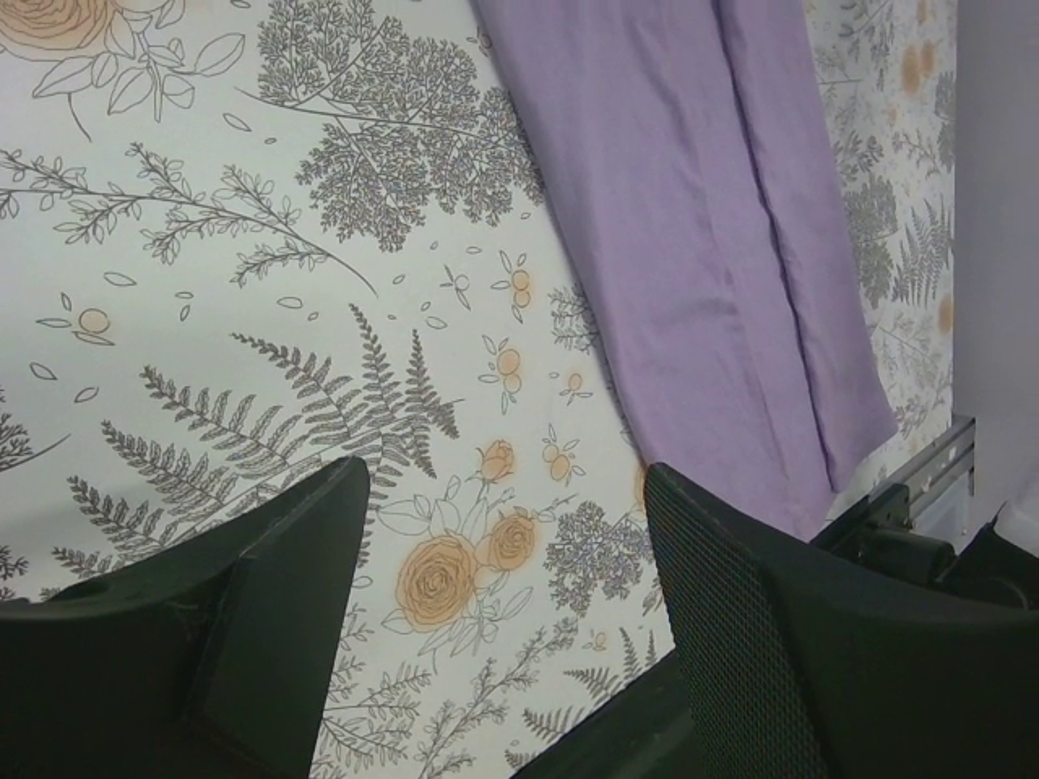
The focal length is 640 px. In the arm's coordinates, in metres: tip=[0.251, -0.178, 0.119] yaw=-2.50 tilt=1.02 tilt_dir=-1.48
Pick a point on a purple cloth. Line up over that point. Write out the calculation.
Purple cloth: pixel (672, 112)
Spot straight below the gripper: (315, 431)
Gap right in the image ~ 0.195 m
Gap up in the image ~ 0.156 m
Image right, in the arm's axes = (cos(yaw), sin(yaw)) = (cos(-2.50), sin(-2.50)) = (-0.801, -0.598)
Image up, in the arm's axes = (-sin(yaw), cos(yaw)) = (0.598, -0.801)
Move = gap right * image right + gap up * image up = 0.195 * (-0.801, -0.598) + 0.156 * (0.598, -0.801) = (-0.063, -0.242) m
Goal = tip + move = (0.251, -0.178) + (-0.063, -0.242) = (0.188, -0.420) m
Distance to move = sqrt((-0.063)**2 + (-0.242)**2) = 0.250 m
Lined up before the move (within 0.02 m)? 0.250 >= 0.02, so no
